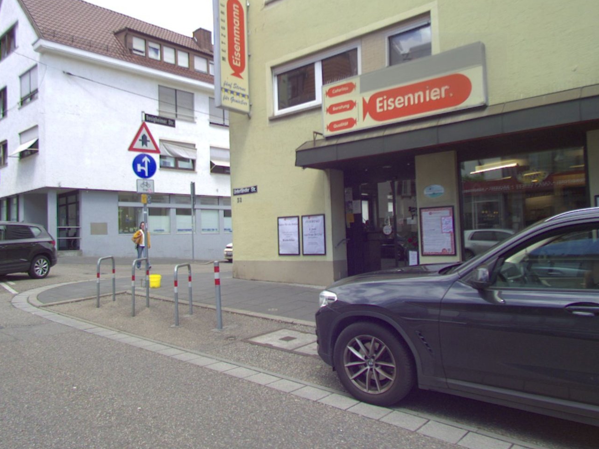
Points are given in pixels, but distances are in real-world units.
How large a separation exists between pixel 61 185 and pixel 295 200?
43.6 ft

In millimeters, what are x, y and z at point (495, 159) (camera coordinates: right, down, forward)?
(3413, -1108, 8442)

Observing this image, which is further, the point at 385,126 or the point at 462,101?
the point at 385,126

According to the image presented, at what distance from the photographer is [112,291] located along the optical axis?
1018 centimetres

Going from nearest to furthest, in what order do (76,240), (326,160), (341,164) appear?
(326,160) < (341,164) < (76,240)

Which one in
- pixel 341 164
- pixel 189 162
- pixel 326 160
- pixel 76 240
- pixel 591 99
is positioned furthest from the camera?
pixel 189 162

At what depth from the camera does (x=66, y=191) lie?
2078 centimetres

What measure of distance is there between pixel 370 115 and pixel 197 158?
17537mm

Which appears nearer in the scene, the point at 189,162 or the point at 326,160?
the point at 326,160

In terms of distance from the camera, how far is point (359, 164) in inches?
383

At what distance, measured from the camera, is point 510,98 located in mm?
8034

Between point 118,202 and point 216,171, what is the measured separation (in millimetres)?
9921

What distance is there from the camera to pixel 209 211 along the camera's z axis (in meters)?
25.8

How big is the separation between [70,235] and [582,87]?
72.7ft

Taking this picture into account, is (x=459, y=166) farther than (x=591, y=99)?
Yes

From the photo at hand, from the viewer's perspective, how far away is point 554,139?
775 centimetres

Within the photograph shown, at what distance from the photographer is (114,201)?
21.2m

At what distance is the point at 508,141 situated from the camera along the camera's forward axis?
26.4 ft

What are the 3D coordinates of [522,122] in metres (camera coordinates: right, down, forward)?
(3.20, -1.43, 7.00)

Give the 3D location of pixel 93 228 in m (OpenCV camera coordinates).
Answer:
(-9.35, 0.20, 20.33)

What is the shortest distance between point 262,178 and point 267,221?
1013 mm

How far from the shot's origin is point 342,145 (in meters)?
8.78

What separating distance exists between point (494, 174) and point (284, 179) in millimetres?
5168
